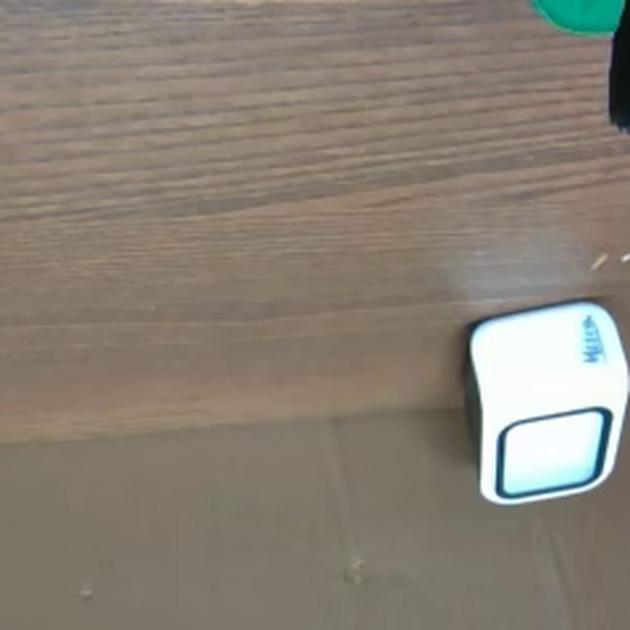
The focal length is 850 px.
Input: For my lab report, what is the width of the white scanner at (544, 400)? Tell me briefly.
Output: The true width of the white scanner at (544, 400) is 9.4 cm.
